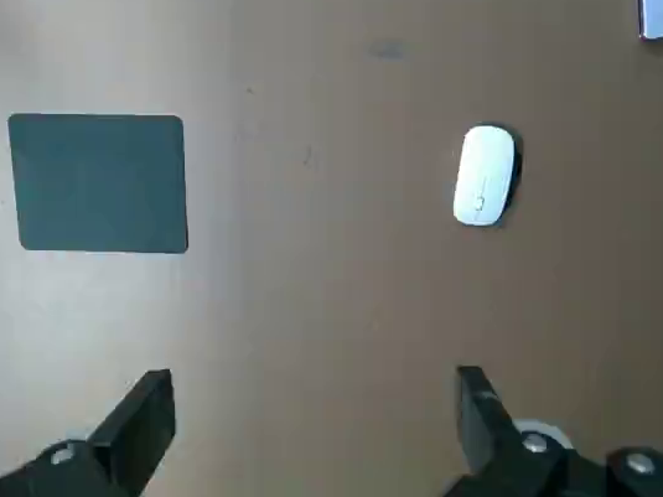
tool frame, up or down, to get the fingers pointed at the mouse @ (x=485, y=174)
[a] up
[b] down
a
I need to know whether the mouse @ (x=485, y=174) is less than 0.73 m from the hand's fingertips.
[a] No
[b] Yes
b
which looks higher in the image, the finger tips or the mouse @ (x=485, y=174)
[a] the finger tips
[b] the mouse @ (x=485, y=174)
b
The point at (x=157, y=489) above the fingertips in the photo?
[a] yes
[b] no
b
